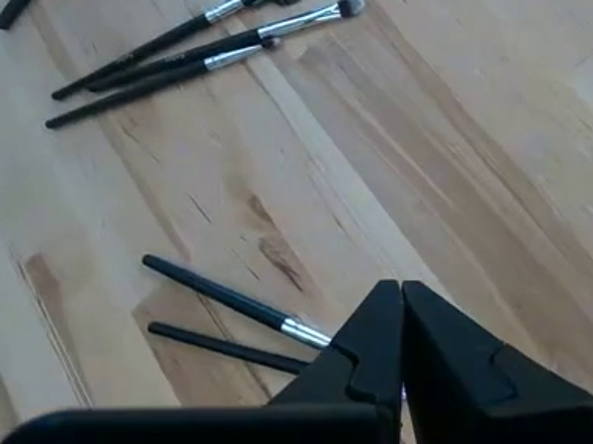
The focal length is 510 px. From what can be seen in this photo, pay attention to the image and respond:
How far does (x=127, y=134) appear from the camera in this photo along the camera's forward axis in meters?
0.28

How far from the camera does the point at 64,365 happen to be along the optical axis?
0.911ft

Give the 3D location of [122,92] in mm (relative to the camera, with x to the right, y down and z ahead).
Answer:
(-90, -68, 276)

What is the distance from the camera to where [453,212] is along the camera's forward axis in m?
0.20

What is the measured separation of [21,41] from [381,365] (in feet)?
1.07

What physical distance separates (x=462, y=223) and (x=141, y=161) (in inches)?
6.52

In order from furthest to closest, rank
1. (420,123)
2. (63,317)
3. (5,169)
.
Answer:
(5,169) > (63,317) > (420,123)

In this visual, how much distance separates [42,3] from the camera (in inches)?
12.26

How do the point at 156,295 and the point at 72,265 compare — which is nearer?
the point at 156,295

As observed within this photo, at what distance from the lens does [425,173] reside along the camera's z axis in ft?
0.68

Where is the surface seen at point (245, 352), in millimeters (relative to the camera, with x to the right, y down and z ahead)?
(-22, 59, 233)

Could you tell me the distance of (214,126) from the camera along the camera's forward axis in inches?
10.01

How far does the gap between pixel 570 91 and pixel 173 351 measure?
21.1 centimetres

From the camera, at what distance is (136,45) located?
279 mm

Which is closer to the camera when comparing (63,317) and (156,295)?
(156,295)

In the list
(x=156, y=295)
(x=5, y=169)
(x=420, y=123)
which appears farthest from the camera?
(x=5, y=169)

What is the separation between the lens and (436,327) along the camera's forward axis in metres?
0.08

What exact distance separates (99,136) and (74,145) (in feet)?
0.06

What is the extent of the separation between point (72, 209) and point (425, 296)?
241 millimetres

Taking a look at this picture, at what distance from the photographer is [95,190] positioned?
28.1 cm

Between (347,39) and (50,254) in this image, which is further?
(50,254)

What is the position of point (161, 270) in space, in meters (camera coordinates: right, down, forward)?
(-0.064, 0.023, 0.254)

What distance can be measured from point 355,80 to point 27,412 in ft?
0.79
